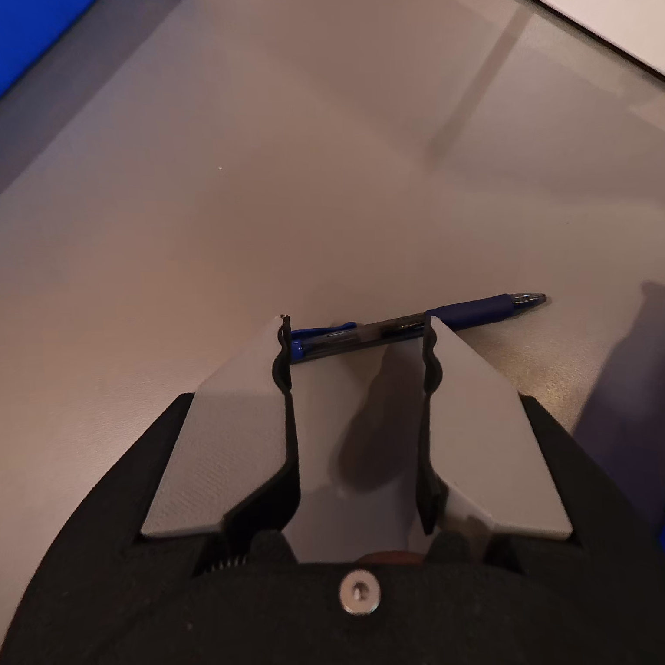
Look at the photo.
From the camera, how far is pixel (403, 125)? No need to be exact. roughly 20 centimeters
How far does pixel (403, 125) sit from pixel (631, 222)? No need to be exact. roughly 13 centimeters
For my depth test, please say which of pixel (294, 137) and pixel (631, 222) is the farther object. pixel (294, 137)
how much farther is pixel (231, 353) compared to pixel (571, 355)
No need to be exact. roughly 3 centimeters
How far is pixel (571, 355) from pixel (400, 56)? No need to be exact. roughly 19 centimeters
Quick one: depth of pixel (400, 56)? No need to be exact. roughly 21 centimeters
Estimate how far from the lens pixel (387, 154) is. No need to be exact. roughly 20 centimeters
